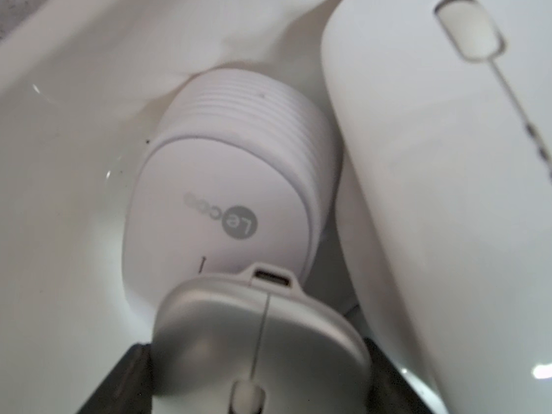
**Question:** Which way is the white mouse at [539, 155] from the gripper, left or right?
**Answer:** right

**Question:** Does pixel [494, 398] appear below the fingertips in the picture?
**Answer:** yes

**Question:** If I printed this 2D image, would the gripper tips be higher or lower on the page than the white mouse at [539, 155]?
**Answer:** lower

